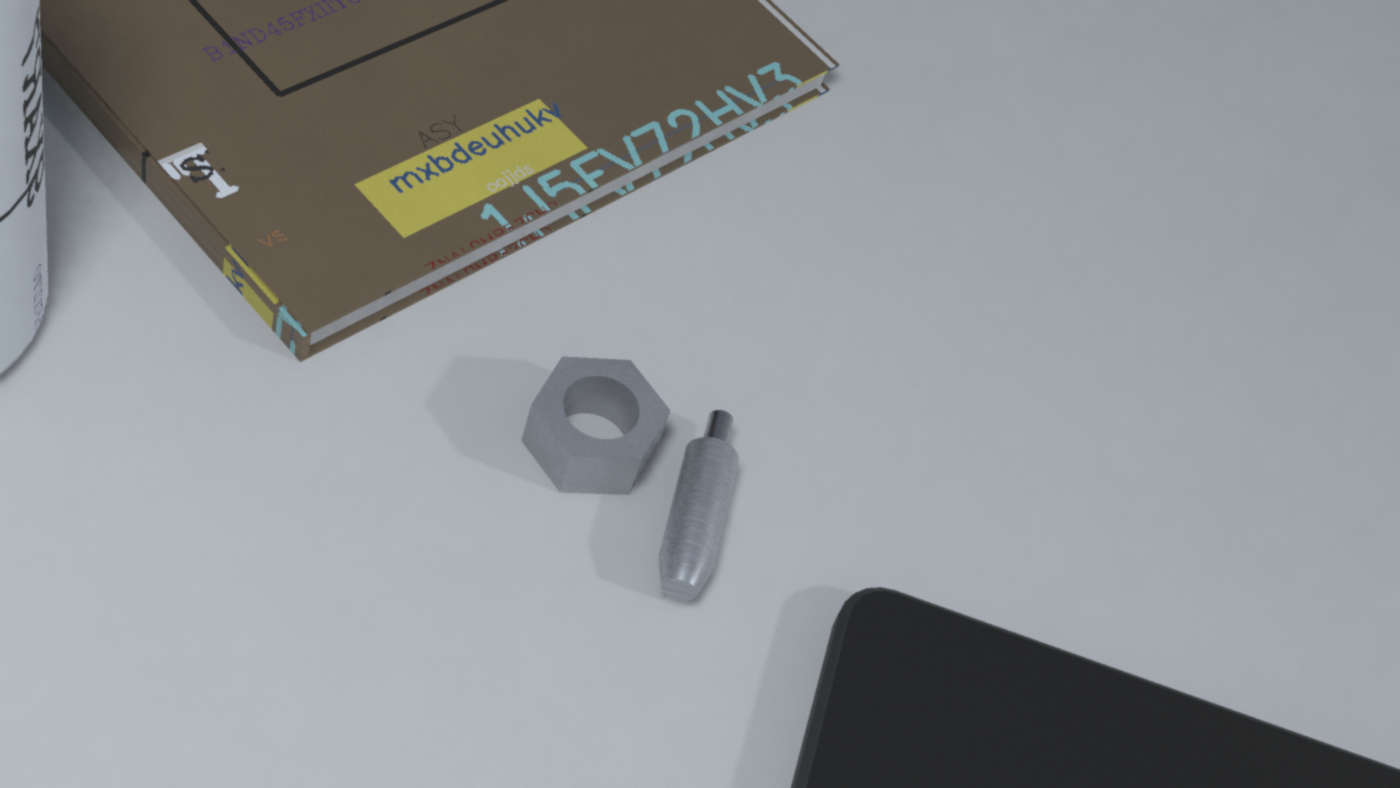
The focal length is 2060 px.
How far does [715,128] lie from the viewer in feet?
1.614

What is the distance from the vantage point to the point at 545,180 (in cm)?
46.8

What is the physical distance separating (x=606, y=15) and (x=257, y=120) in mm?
95

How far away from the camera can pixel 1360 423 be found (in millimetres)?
495

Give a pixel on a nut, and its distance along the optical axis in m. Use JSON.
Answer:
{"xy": [603, 398], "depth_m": 0.439}

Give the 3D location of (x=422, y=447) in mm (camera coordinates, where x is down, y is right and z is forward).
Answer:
(11, -58, 429)

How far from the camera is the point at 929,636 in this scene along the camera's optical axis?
1.376ft

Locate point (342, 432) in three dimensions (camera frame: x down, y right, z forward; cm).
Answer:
(0.8, -7.4, 42.6)

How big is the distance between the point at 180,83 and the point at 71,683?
147 mm

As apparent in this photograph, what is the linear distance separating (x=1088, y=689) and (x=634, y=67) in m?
0.185

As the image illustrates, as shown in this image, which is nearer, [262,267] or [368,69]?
[262,267]

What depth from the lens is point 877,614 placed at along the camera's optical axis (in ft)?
1.377

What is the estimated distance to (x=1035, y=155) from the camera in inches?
20.69

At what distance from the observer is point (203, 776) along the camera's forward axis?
375mm

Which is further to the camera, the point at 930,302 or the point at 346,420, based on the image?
the point at 930,302

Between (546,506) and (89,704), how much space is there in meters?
0.100

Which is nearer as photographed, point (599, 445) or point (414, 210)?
point (599, 445)

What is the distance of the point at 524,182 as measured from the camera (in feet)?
1.530
